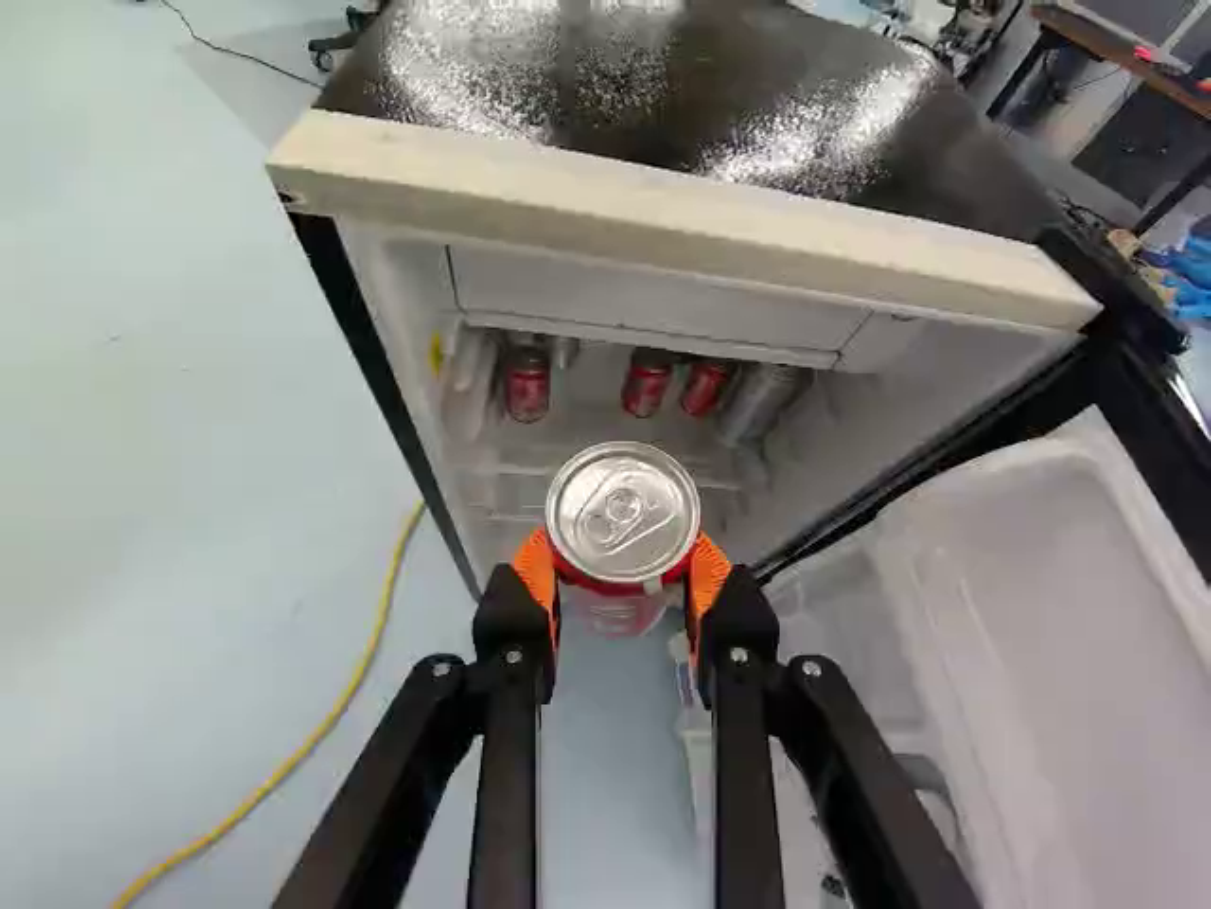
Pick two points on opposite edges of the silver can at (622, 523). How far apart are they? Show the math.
Physical span ≈ 6.2 cm
Edges: (622, 442), (622, 593)
Span in pixels = 593 − 442 = 151 px
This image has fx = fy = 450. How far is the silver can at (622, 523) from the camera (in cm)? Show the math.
Depth = focal length × physical span / span in pixels = 450 × 6.2 / 151 = 18.5 cm
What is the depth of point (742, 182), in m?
0.250
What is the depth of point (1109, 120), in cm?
211.9
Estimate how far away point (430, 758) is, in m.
0.114
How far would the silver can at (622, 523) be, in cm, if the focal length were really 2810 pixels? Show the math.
Depth = focal length × physical span / span in pixels = 2810 × 6.2 / 151 = 115.4 cm
